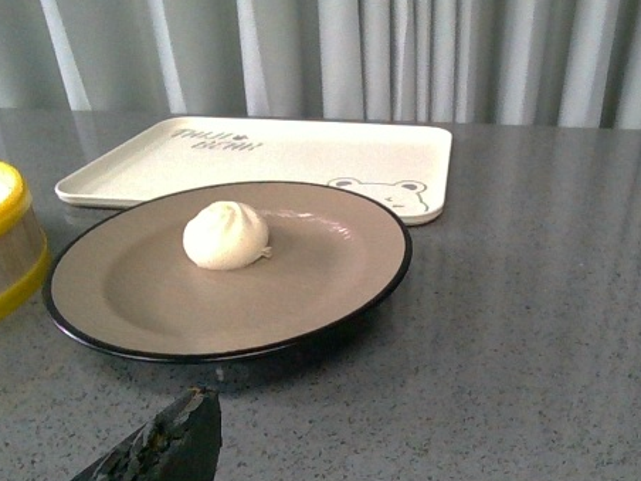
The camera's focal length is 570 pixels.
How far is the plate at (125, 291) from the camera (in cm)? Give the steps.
True size ~ 21.5 cm
Opposite edges: (45, 289), (410, 254)
Size in the image = sqrt((410 - 45)**2 + (289 - 254)**2) = 367 px
Depth = focal length * true size / size in the image = 570 * 21.5 / 367 = 33.4 cm
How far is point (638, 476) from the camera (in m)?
0.27
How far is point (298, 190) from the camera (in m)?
0.45
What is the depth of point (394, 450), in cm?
28.1
